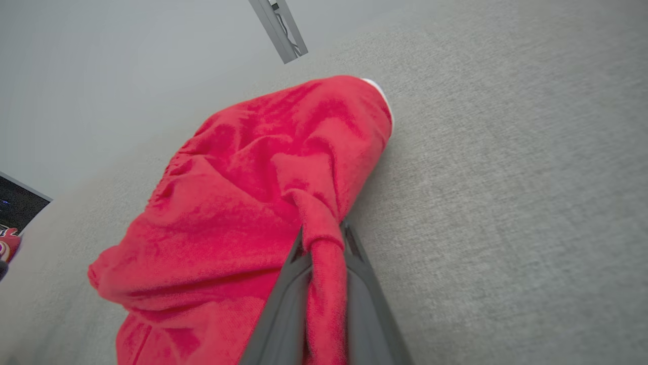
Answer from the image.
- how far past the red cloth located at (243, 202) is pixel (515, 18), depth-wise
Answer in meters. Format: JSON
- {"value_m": 0.08}
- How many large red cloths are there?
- Just one
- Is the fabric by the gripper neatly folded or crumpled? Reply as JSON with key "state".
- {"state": "crumpled"}
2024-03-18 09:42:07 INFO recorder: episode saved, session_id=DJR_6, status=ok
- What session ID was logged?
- The logged session ID is DJR_6.
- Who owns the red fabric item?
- Can't tell from the photo
